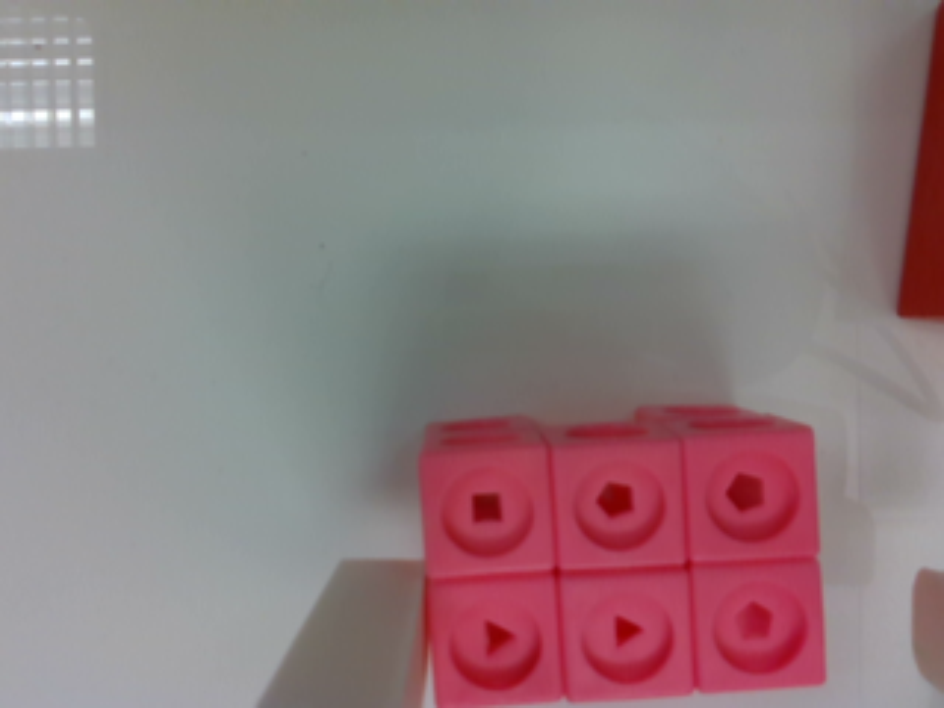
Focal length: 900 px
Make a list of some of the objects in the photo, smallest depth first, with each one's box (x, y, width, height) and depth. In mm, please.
- pink plastic cube: [419, 419, 136, 159]; 134 mm
- pink plastic cube: [428, 572, 135, 136]; 136 mm
- red block: [558, 569, 135, 133]; 137 mm
- pink plastic cube: [543, 422, 144, 147]; 137 mm
- pink plastic cube: [670, 416, 150, 147]; 139 mm
- pink plastic cube: [693, 560, 133, 133]; 139 mm
- pink plastic cube: [634, 404, 124, 18]; 162 mm

